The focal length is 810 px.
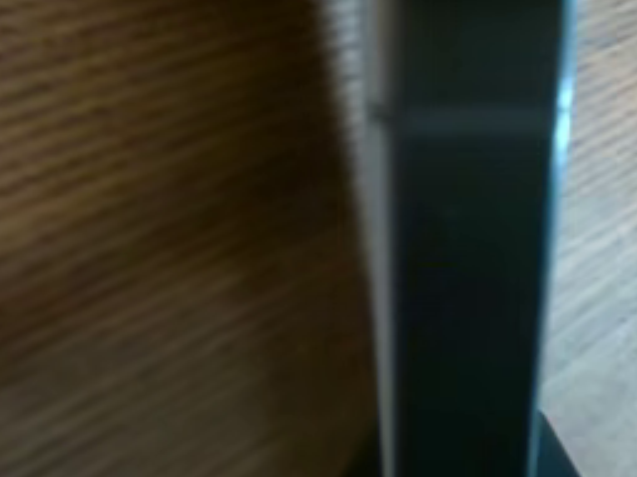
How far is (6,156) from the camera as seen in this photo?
0.297 ft

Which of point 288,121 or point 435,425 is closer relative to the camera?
point 435,425

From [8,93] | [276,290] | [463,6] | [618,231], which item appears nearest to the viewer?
[463,6]

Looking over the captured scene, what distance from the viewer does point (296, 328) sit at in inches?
4.82

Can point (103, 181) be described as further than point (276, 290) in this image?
No

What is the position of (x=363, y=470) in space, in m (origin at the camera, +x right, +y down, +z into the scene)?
(0.005, 0.022, 0.079)

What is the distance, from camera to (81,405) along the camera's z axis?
10.8 centimetres

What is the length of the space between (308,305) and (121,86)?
4.4 cm

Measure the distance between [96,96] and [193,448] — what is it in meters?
0.053

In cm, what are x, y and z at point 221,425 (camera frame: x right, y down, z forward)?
(-1.3, 2.6, 12.2)

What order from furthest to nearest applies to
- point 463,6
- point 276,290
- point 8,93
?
1. point 276,290
2. point 8,93
3. point 463,6

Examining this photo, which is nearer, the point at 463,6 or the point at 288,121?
the point at 463,6

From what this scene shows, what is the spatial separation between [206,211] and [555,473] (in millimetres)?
54

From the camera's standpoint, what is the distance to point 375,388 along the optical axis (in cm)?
13.8

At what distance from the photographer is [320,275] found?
12.1cm

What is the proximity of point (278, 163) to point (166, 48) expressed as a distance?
2.2 cm

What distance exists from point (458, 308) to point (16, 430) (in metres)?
0.071

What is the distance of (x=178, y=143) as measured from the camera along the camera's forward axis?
0.330 ft

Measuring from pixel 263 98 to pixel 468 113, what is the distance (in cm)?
6.3

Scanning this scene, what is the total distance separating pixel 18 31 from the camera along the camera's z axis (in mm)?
86

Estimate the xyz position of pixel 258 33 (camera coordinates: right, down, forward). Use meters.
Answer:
(-0.007, -0.025, 0.100)

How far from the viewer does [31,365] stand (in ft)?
0.334

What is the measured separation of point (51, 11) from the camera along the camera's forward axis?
0.087 m
